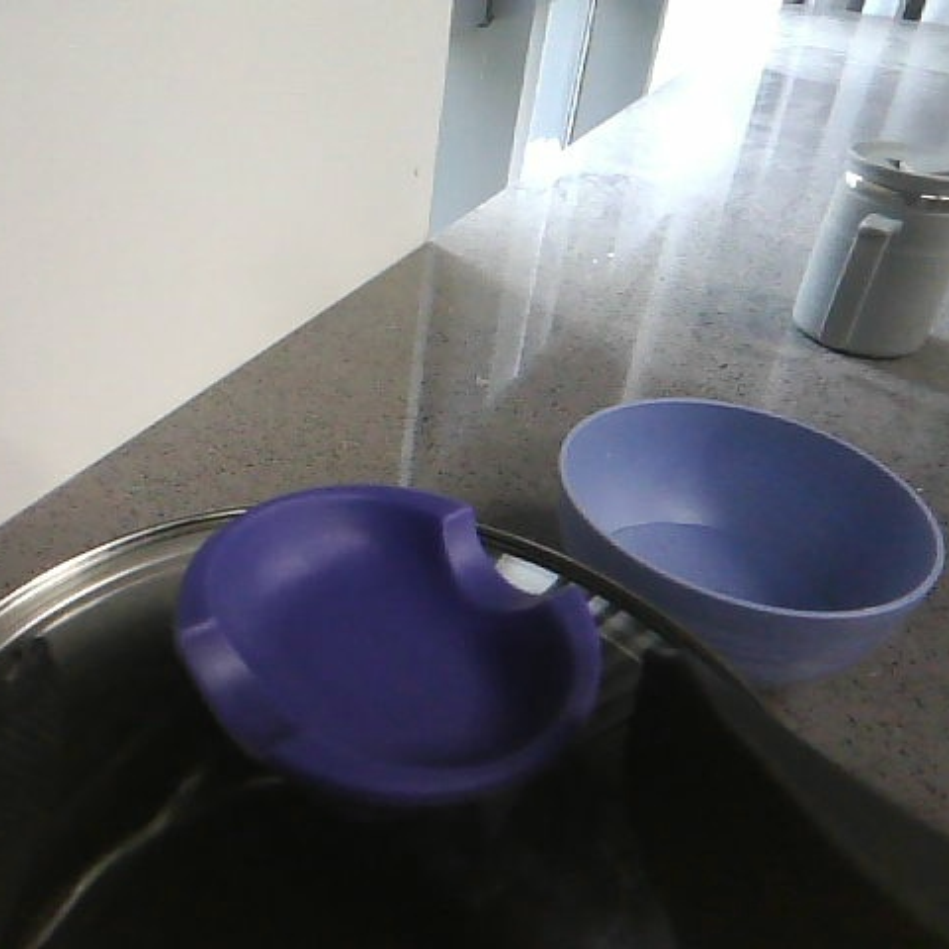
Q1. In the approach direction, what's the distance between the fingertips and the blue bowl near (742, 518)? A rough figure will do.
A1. 32 cm

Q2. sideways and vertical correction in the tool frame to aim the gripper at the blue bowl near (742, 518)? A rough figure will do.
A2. right by 19 cm, down by 13 cm

